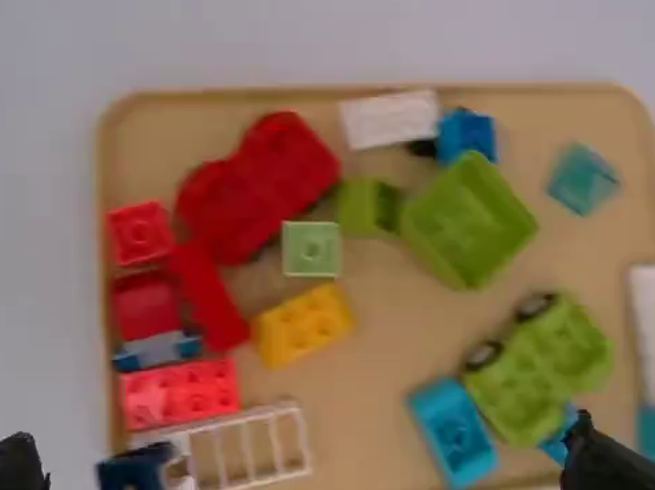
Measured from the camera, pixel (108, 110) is 32 centimeters away.
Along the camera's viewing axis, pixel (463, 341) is 35 centimeters out.
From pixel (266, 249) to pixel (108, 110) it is 13 centimeters.
